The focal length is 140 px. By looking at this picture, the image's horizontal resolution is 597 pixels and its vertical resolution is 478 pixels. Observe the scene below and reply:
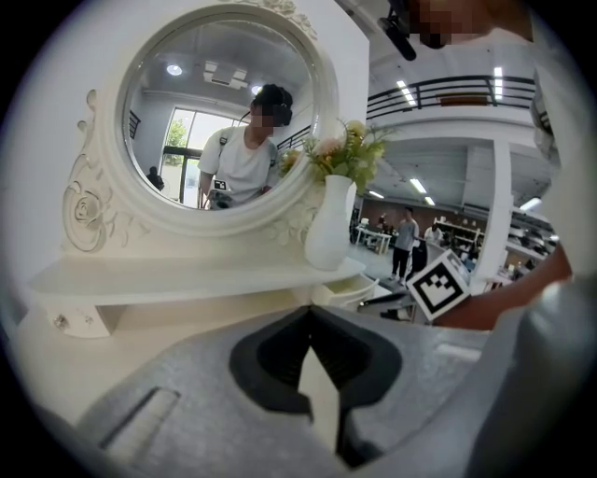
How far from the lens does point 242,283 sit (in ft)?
0.771

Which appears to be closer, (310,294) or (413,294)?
(413,294)

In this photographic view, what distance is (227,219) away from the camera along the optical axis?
26.4 cm

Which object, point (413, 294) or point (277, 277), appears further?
point (277, 277)

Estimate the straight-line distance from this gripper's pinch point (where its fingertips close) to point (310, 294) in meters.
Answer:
0.222

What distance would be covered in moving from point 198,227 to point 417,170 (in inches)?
199.25

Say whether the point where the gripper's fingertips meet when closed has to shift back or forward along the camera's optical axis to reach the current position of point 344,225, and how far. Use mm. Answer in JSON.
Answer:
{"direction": "forward", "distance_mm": 200}

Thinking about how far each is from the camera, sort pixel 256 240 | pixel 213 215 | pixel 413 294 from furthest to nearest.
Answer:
pixel 256 240 → pixel 213 215 → pixel 413 294

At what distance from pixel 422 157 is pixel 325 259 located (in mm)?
4187

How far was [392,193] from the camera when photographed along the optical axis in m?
4.873

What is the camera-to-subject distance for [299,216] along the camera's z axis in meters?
0.341

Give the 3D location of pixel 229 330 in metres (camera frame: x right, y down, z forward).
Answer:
(-0.042, 0.052, 0.065)

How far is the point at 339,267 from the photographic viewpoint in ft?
1.155

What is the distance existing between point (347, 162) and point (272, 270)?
0.922ft

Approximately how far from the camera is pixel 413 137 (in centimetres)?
175.6

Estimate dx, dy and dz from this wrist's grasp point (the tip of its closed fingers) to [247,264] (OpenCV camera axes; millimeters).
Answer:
(-130, 6, 177)

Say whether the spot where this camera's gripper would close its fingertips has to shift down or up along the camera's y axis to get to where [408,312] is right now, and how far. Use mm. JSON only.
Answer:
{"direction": "down", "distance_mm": 68}

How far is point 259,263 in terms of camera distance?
300mm

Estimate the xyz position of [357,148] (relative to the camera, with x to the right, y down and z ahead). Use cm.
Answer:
(11.6, -19.2, 26.8)

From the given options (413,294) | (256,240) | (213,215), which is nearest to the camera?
(413,294)

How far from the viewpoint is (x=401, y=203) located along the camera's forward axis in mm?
4931

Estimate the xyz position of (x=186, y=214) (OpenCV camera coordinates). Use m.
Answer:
(-0.225, -0.043, 0.221)

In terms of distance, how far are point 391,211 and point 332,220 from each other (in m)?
5.871

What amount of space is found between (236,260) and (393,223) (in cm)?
595.7

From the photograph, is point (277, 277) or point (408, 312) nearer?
point (408, 312)

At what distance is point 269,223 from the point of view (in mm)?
314
